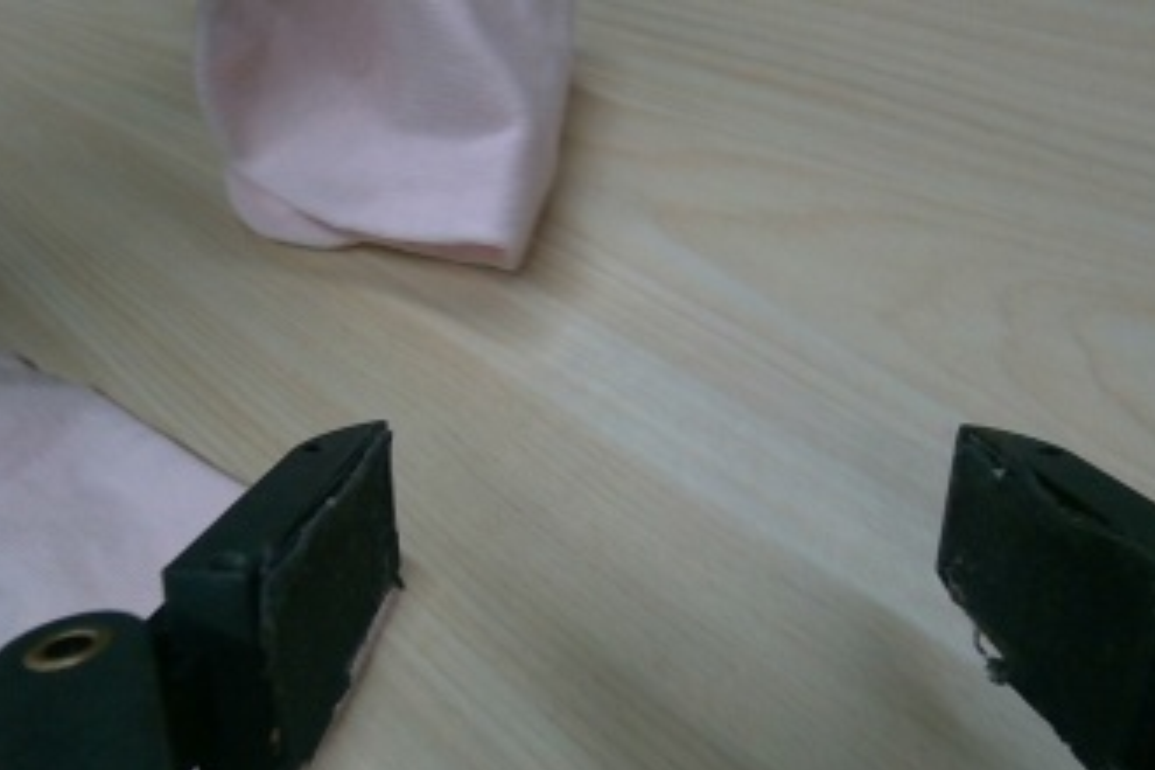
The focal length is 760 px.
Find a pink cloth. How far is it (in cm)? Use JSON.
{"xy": [383, 103], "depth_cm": 19.0}
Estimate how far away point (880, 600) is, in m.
0.121
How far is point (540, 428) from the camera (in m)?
0.150
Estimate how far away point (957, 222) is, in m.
0.158
